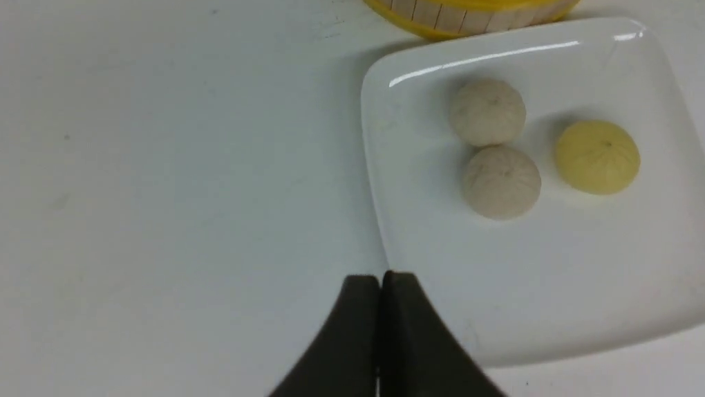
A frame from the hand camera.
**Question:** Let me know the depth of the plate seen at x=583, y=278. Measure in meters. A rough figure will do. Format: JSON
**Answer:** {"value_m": 0.43}

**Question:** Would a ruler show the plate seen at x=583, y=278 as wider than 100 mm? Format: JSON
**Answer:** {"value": true}

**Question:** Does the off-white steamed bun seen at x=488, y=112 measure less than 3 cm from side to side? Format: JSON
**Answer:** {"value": false}

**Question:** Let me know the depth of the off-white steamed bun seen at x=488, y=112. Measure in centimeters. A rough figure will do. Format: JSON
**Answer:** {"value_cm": 42}

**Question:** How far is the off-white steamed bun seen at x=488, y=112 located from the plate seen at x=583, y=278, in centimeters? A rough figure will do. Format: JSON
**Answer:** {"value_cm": 13}

